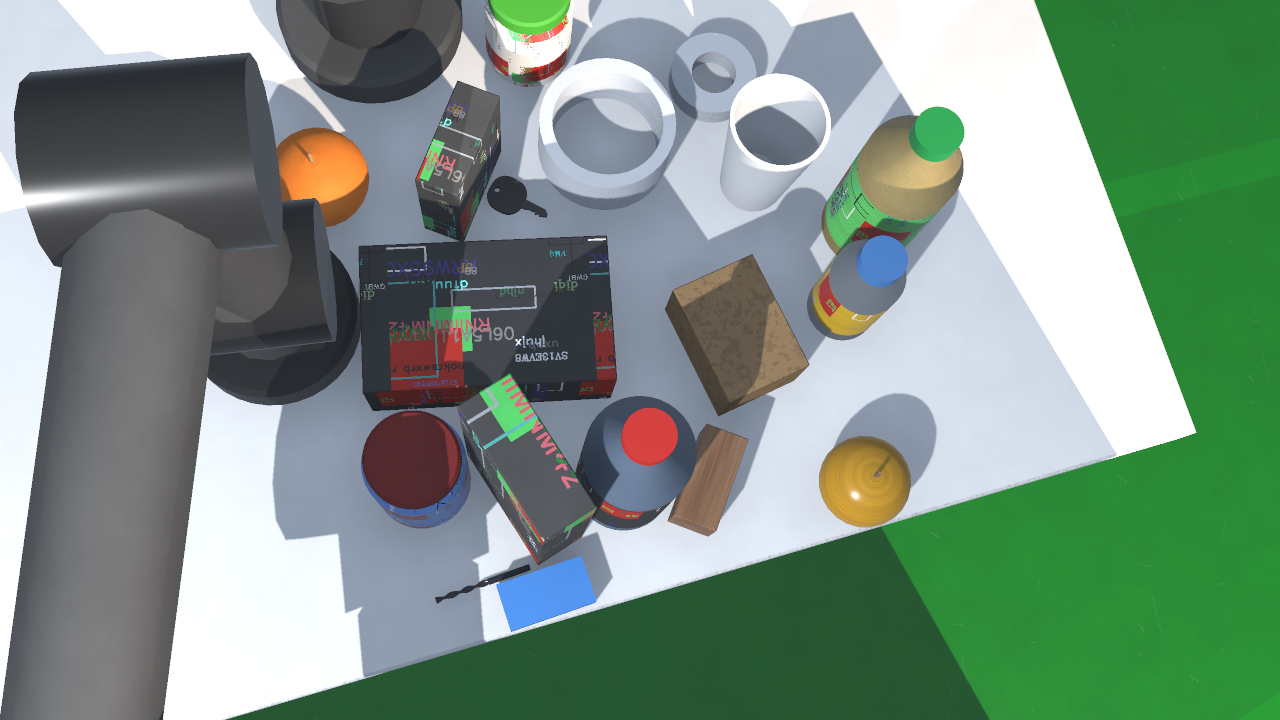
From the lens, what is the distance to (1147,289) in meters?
1.65

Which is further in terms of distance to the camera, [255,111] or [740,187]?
[740,187]

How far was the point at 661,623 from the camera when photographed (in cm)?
151.4

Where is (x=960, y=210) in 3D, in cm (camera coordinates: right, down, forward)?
(23.3, -10.8, 99.0)

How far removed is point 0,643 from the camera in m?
0.87

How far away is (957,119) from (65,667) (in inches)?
22.13

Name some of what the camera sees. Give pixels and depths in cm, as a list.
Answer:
- box [459,161]: 86.2 cm

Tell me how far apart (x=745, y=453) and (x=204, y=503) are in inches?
14.25

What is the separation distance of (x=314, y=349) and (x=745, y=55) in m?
0.37

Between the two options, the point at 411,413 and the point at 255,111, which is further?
the point at 411,413

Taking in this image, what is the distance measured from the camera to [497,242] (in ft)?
2.91

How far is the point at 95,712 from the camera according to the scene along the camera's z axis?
1.877 feet

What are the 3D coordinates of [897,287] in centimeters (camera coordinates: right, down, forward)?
(16.5, -4.6, 87.4)

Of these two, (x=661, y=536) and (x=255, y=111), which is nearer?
(x=255, y=111)

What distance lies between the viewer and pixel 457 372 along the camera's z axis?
0.87m

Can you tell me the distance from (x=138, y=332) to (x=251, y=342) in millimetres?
224

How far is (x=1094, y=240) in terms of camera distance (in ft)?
3.26

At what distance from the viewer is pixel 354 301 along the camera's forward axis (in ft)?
2.96
